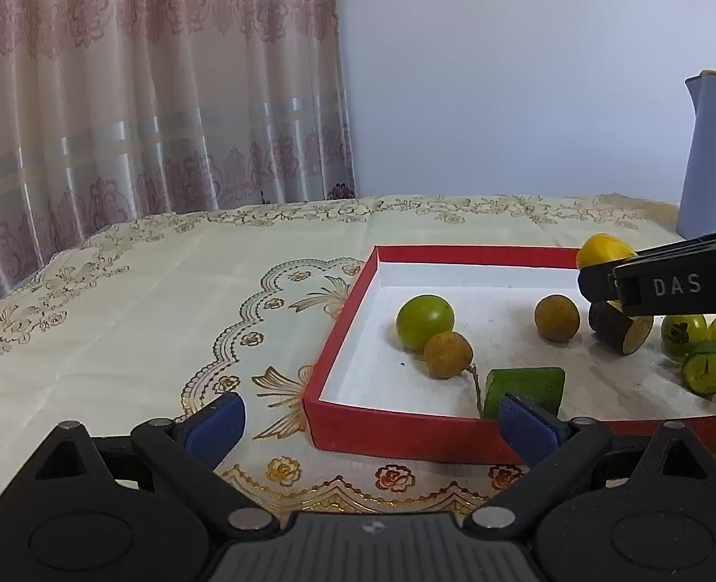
greater camera distance (the surface at (158,355), the surface at (208,562)) = surface at (158,355)
front-most of the surface at (251,512), the surface at (498,480) = surface at (251,512)
the surface at (332,15) distance to camera (cm) = 109.3
the surface at (465,19) to the surface at (498,480) straight line (cm) = 117.0
distance camera to the surface at (465,19) (cm) = 94.6
